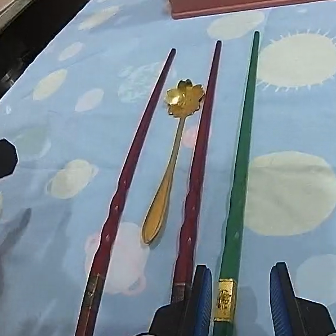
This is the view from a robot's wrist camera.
1. Give me the direct distance from the green chopstick @ <240, 179> to the spoon @ <175, 156>. In centimetres, please.
4.7 centimetres
2. How far back from the lens is the spoon @ <175, 156> (centimetres)?
21.0 centimetres
3. how far away is the green chopstick @ <240, 179> from the camera in this shot
In centimetres, please.
17.8 centimetres
4. Checking: how far is the spot at pixel <330, 110> from my camera right now (centimetres)?
18.2 centimetres
5. Could you check which is nearer to the camera, the spot at pixel <182, 113> or the spot at pixel <205, 2>?
the spot at pixel <182, 113>
